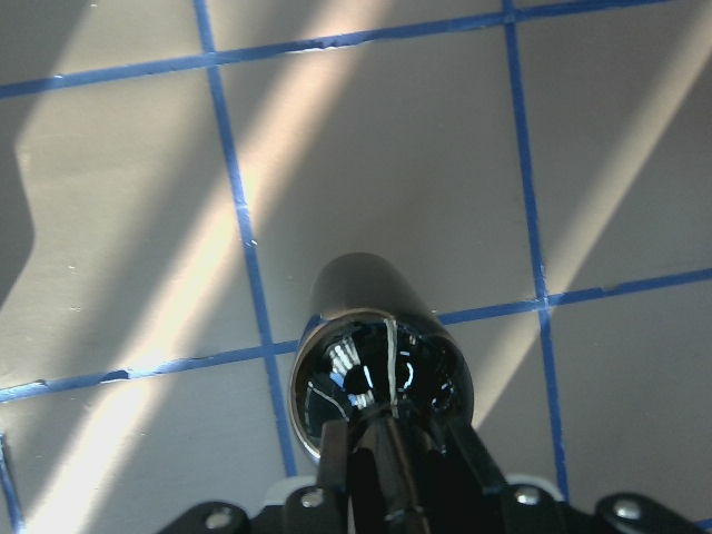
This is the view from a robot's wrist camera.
Q1. Can you estimate how far the spot at (369,432) is from the spot at (576,303)?
[a] 35.2 cm
[b] 19.3 cm
[c] 5.8 cm
[d] 10.5 cm
A1. a

Q2. Straight-line distance, the spot at (8,455) to the spot at (544,456)?
[a] 176.9 cm
[b] 47.0 cm
[c] 91.2 cm
A2. b

Q3. Looking at this photo, would you say the spot at (369,432) is nearer to the camera than the spot at (355,43)?
[a] Yes
[b] No
A3. a

Q4. camera to the spot at (148,224) distance pls
[a] 21.8 cm
[b] 42.2 cm
[c] 5.9 cm
[d] 11.3 cm
A4. b

Q5. What's the as-the-crow-flies distance from the spot at (355,43) to the spot at (185,293)?
[a] 8.3 cm
[b] 14.3 cm
[c] 42.8 cm
[d] 24.8 cm
A5. d

